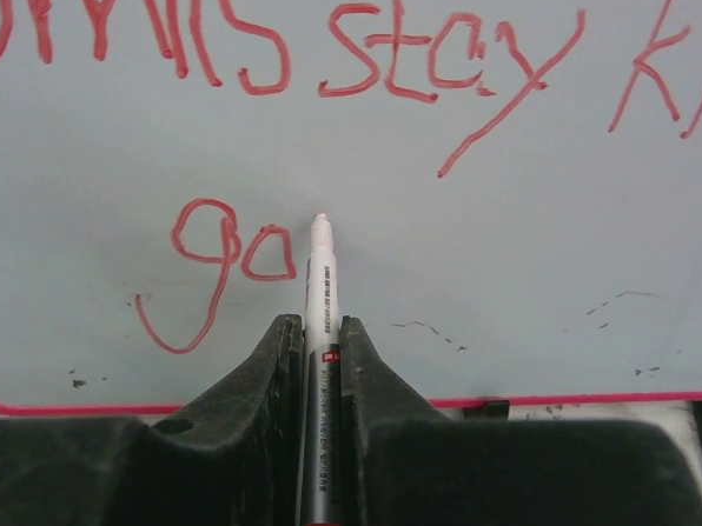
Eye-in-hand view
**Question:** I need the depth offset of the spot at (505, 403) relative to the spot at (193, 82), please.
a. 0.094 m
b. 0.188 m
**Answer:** a.

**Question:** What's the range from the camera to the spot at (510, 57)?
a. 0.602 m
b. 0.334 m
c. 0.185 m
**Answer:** c.

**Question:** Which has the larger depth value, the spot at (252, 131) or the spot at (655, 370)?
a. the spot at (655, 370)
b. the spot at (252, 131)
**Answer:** a.

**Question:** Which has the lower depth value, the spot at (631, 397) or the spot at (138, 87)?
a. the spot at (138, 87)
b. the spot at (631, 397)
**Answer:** a.

